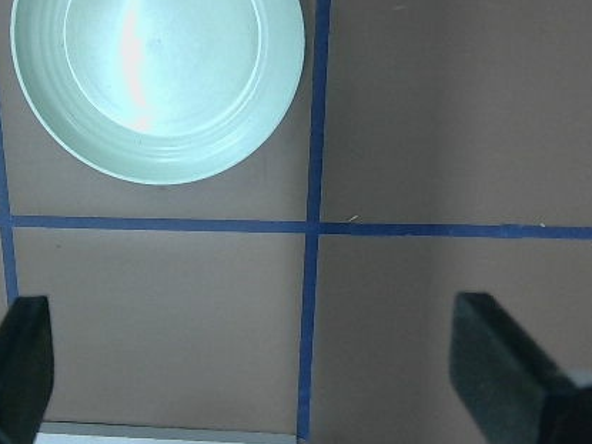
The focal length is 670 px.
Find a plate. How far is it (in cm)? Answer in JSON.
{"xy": [157, 39], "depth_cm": 46.5}
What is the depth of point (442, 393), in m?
0.538
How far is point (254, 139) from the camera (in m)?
0.466
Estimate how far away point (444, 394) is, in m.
0.539
